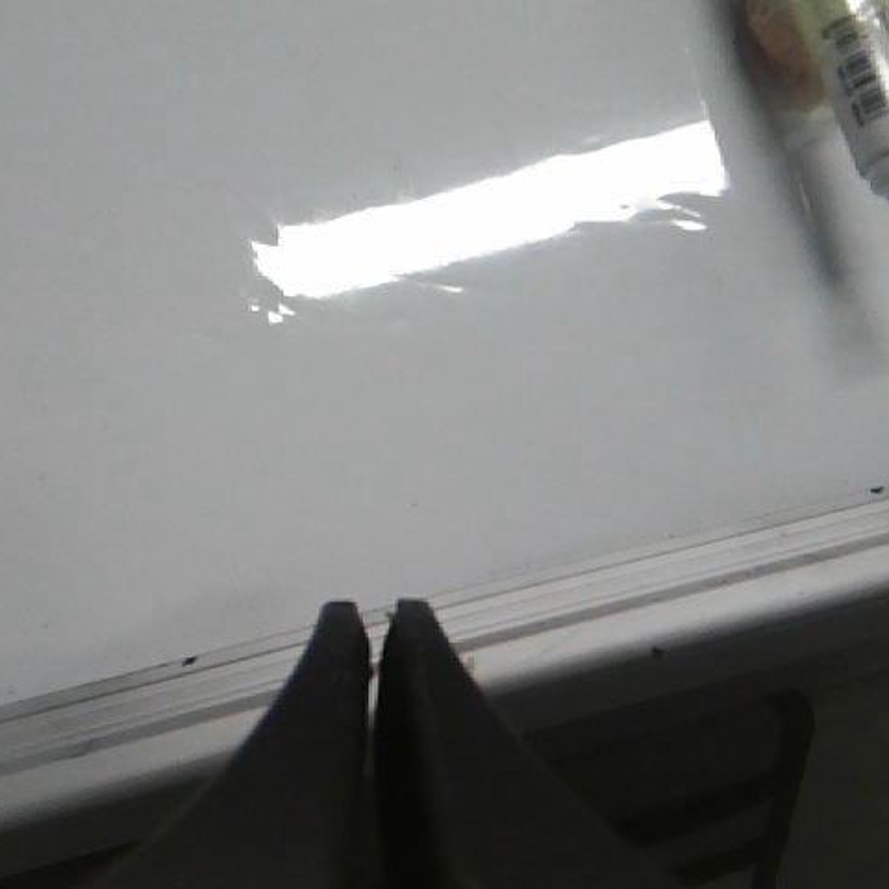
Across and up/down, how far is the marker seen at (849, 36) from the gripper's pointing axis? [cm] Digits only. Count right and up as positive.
[9.9, 7.7]
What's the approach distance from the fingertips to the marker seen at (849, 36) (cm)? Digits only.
10.5
